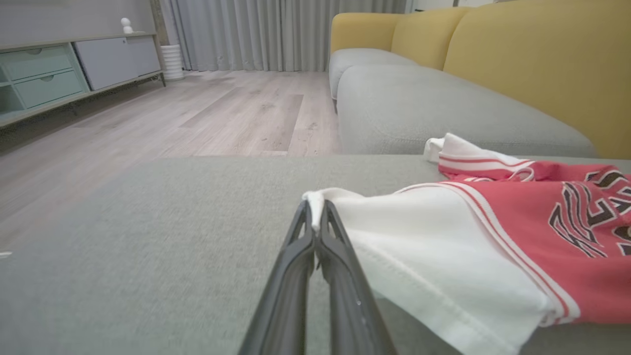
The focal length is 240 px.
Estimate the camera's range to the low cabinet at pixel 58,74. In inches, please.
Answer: 54.2
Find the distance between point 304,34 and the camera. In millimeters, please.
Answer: 3094
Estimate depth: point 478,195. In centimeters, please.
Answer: 14.5
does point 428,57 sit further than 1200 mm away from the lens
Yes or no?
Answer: yes
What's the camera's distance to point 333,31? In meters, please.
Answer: 2.419
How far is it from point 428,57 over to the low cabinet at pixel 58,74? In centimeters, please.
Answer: 230.5
